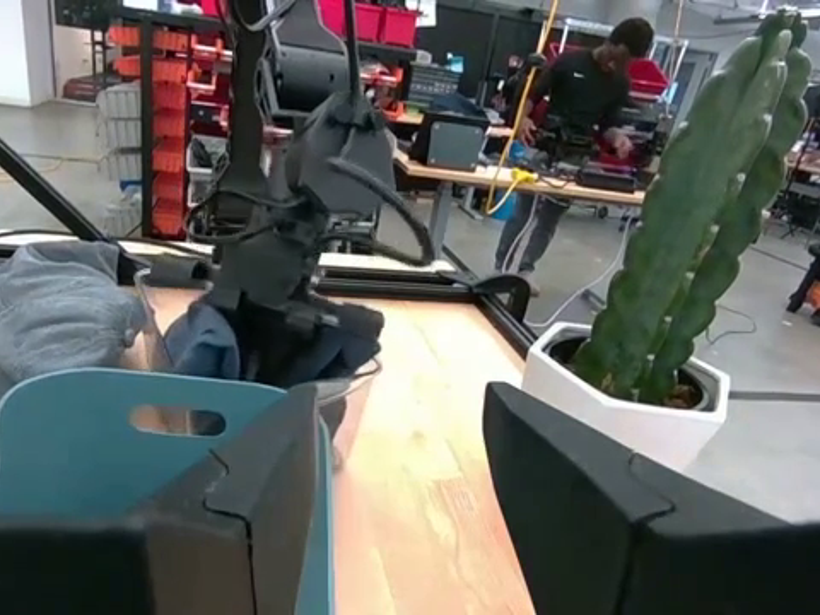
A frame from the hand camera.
does the dark blue hat near (205, 344) fall within 70 cm of gripper tips
Answer:
Yep.
What's the spacing between the jaw tips and the cactus near (692, 197)?
Answer:
32.4 cm.
Which way, and how far, should the hand shift sideways to be centered on the white pot near (620, 409)?
Answer:
Right by 16.7 cm.
Estimate how much forward motion is left before the fingertips come level with the white pot near (620, 409).
Answer:
21.2 cm.
To have my jaws aim straight at the white pot near (620, 409), which way in my camera view: up or down?
Answer:
Down.
